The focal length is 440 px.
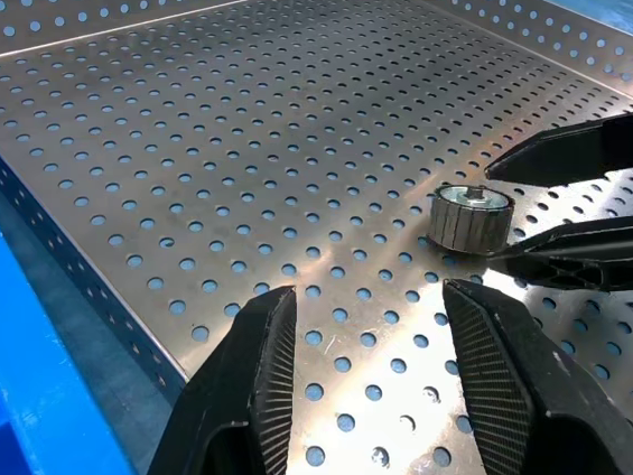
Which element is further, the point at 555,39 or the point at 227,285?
the point at 555,39

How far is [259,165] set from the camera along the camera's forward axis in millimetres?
240

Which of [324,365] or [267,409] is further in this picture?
[324,365]

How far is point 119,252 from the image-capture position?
0.191 meters

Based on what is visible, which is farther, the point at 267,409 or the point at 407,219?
the point at 407,219

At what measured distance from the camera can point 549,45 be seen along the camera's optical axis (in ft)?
1.213

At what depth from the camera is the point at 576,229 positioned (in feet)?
0.511

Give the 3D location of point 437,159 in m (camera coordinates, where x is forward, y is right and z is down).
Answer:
(0.261, 0.072, -0.047)

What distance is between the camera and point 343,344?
0.563 feet

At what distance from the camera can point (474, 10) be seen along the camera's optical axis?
39.9 cm

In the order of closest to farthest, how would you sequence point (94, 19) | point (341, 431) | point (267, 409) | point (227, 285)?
point (267, 409) < point (341, 431) < point (227, 285) < point (94, 19)

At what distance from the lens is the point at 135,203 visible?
0.212 m

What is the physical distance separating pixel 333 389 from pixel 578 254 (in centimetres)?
9.8

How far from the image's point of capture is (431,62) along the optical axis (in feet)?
1.137

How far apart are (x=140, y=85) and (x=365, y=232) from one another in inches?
6.80

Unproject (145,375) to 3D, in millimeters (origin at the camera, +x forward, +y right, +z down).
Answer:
(158, -61, 49)

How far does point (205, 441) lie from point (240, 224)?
0.502 feet

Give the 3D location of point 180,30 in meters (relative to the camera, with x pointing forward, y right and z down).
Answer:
(0.327, -0.101, -0.154)

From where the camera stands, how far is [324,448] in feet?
0.476

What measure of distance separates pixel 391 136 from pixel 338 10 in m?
0.183

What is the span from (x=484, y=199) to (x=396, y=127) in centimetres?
10.0

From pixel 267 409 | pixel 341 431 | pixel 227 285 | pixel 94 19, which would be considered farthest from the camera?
pixel 94 19

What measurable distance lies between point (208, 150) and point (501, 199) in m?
0.153
